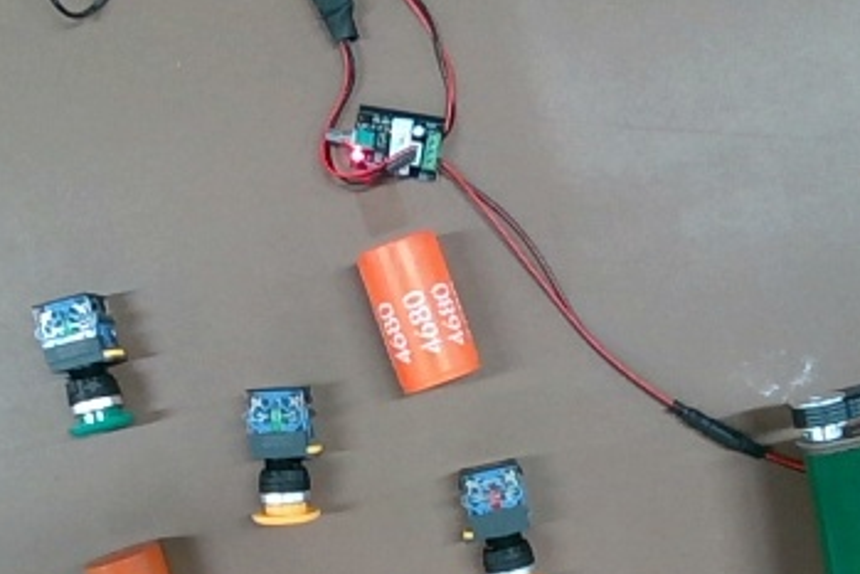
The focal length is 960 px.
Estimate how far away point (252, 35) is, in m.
0.540
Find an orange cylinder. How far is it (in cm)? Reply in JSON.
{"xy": [405, 274], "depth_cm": 50.9}
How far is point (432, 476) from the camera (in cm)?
56.5
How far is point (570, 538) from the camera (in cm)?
56.4
